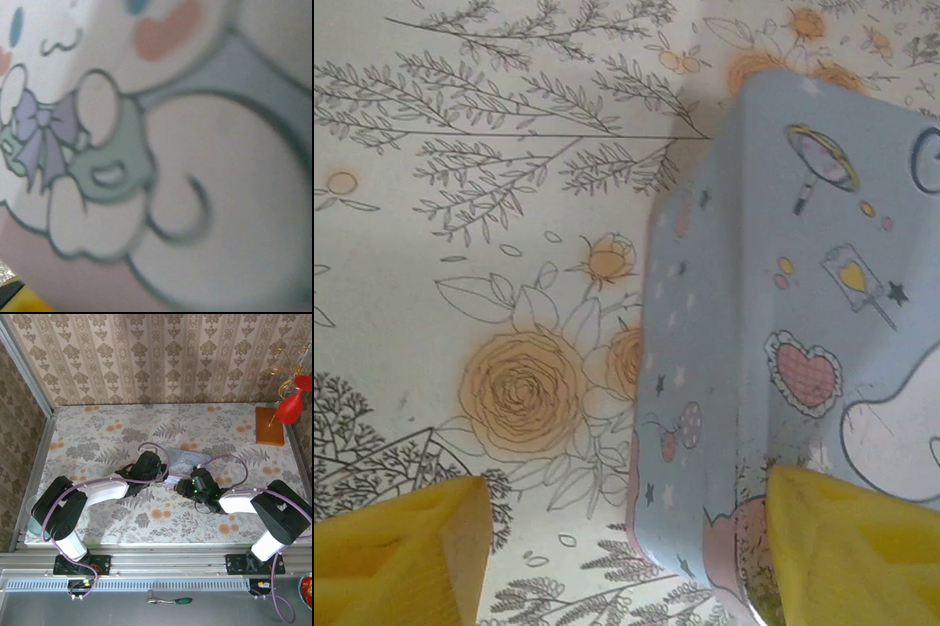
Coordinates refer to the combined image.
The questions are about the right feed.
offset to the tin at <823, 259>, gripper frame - 1.8 inches to the right, then 1.3 inches up, then 1.5 inches forward
